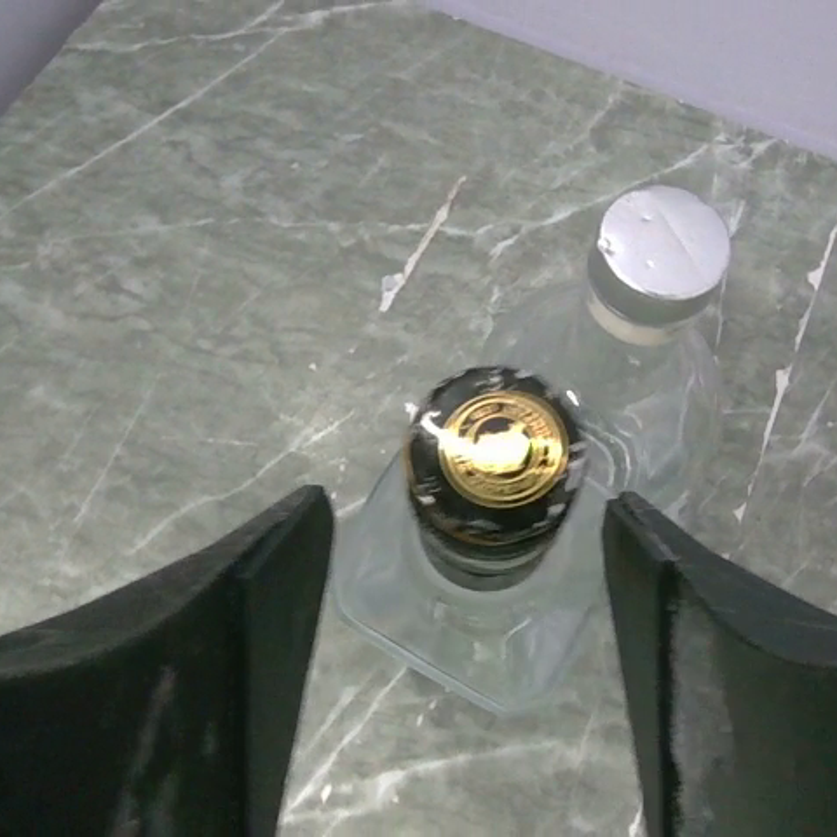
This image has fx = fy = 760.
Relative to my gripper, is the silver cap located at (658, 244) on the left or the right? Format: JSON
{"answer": "right"}
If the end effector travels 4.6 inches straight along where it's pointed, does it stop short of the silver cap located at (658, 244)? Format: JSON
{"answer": false}
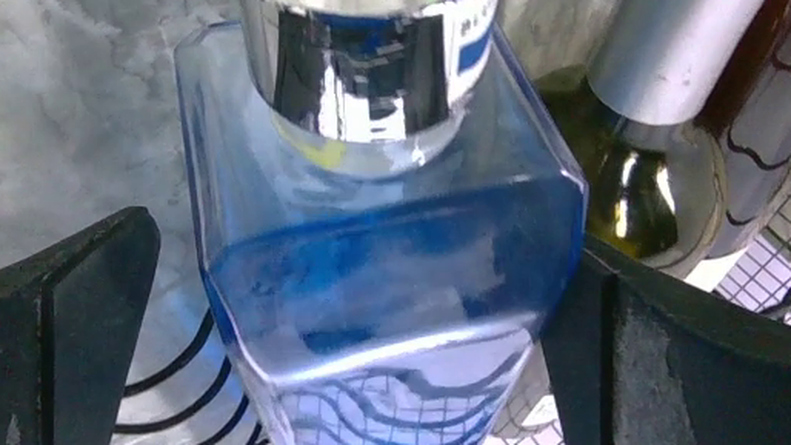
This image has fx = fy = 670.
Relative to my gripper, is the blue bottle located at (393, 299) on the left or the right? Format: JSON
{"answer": "right"}
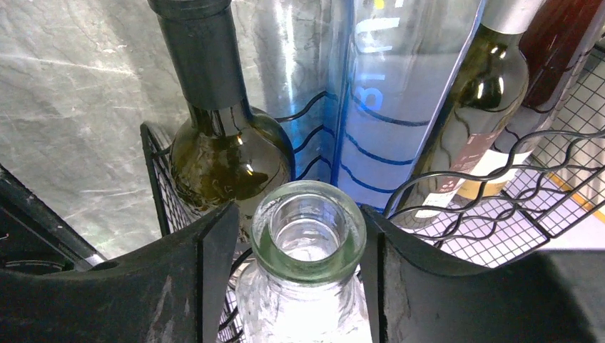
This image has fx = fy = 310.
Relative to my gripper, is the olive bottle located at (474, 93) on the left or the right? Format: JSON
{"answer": "right"}
